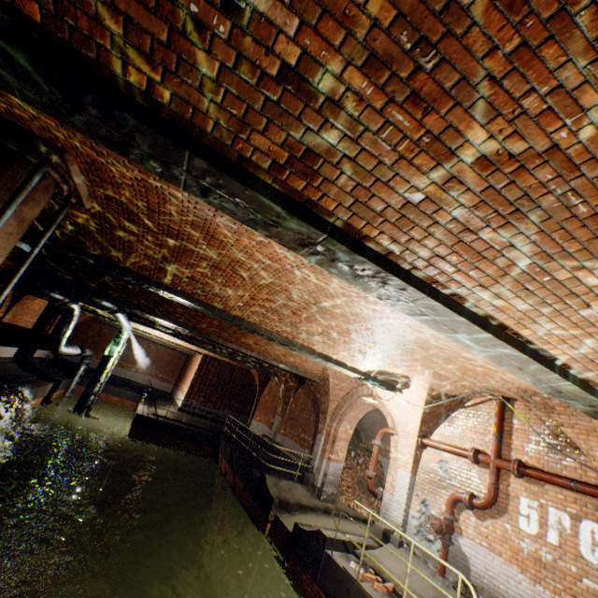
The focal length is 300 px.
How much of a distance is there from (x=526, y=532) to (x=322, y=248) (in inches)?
300

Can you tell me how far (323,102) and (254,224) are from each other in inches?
49.1

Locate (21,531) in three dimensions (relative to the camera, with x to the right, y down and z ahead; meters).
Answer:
(-11.42, 9.57, 12.33)

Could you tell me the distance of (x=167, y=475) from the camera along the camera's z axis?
16766 mm

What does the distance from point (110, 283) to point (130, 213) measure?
20.4 feet

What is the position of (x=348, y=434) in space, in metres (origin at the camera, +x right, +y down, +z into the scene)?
(2.11, 5.80, 12.85)

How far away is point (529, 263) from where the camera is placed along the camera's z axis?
2594 millimetres

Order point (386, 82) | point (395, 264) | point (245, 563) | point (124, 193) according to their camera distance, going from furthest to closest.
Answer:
point (245, 563) → point (124, 193) → point (395, 264) → point (386, 82)

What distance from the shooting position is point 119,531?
14352 mm

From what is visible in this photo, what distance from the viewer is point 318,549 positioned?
7613 millimetres

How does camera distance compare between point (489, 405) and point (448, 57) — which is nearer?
point (448, 57)

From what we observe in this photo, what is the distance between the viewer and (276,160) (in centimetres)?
227

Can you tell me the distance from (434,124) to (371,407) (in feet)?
39.9

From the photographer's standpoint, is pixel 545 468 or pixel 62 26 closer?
pixel 62 26

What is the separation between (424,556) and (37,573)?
13618mm

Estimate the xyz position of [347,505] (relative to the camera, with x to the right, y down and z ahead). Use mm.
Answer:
(2010, 8647, 12492)

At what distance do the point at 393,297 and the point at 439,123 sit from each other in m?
1.83

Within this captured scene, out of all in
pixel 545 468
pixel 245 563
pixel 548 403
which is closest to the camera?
pixel 548 403

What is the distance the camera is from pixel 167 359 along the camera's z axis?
28859 millimetres

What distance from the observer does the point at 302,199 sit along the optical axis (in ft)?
8.28

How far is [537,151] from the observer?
1835mm

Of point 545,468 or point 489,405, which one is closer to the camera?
point 545,468

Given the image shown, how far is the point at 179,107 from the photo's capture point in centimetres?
208
